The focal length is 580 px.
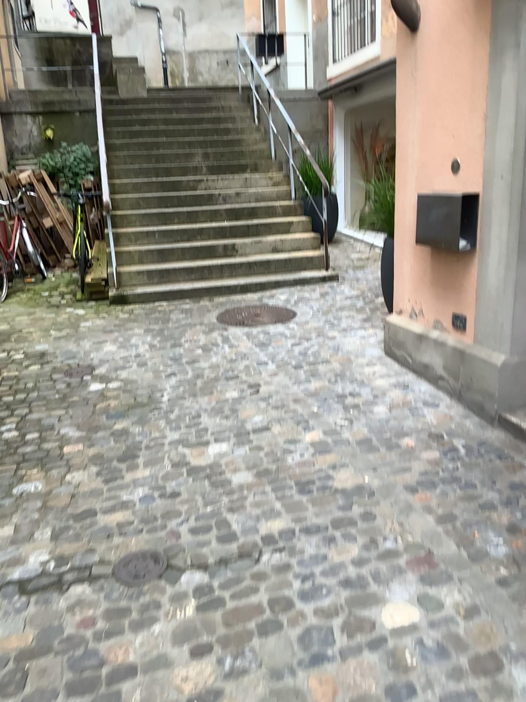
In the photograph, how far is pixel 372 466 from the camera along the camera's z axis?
2.70 metres

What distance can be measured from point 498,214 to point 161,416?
205 centimetres

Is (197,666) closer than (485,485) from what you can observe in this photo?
Yes

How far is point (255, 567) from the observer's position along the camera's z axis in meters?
2.10

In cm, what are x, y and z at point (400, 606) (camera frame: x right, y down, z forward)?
(45, 86, 190)

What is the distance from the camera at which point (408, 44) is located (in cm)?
335

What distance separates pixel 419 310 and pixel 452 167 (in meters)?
0.89

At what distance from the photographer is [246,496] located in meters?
2.51

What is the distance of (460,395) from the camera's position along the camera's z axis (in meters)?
3.27

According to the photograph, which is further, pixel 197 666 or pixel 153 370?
pixel 153 370

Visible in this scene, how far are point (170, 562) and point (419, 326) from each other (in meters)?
2.13

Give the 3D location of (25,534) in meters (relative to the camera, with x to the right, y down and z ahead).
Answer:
(-0.96, 0.77, 2.36)

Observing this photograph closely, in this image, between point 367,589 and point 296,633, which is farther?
point 367,589

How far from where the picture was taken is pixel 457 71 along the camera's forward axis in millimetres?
2965

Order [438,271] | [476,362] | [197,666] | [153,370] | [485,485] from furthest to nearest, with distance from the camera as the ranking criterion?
[153,370] > [438,271] > [476,362] > [485,485] > [197,666]

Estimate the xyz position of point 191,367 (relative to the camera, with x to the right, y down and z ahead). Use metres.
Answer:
(-0.48, 0.17, 4.00)

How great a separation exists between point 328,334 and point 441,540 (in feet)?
8.13

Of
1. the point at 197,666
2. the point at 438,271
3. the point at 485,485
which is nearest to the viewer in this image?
the point at 197,666

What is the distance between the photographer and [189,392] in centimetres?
360

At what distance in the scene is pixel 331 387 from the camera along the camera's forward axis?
11.7ft

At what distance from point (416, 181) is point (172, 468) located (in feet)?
6.94

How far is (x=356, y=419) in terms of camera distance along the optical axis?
314 cm

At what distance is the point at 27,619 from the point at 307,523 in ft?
3.44
